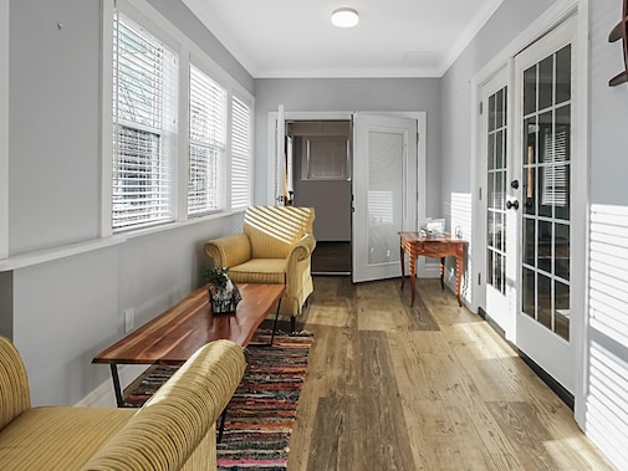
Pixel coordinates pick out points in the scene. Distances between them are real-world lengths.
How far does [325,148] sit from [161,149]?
20.2 ft

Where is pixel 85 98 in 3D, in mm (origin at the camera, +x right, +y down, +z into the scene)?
(-1069, -641, 2296)

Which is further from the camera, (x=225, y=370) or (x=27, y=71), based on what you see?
(x=27, y=71)

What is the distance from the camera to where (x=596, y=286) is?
2.02 meters

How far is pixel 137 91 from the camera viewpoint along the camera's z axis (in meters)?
2.91

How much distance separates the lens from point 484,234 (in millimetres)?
4005

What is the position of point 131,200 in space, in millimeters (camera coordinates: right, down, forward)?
(-1075, -206, 2881)

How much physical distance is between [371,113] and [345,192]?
3836mm

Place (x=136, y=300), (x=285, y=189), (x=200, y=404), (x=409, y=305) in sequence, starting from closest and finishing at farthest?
(x=200, y=404) < (x=136, y=300) < (x=409, y=305) < (x=285, y=189)

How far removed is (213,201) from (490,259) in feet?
8.33

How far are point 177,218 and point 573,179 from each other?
2.55 m

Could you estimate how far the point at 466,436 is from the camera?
2.08 m

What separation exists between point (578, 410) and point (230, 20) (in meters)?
3.91

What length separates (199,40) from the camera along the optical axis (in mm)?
3939

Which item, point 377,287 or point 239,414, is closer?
point 239,414

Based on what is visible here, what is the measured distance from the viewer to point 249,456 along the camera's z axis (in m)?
1.95

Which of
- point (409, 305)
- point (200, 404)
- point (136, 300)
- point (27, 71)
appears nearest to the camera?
point (200, 404)

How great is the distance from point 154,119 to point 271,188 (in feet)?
9.04

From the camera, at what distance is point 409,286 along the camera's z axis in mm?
5480

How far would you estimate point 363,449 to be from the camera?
1.99 meters

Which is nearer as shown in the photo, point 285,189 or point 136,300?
point 136,300

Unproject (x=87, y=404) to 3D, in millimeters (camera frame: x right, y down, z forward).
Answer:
(-1045, 783, 2275)

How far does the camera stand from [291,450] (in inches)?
78.6
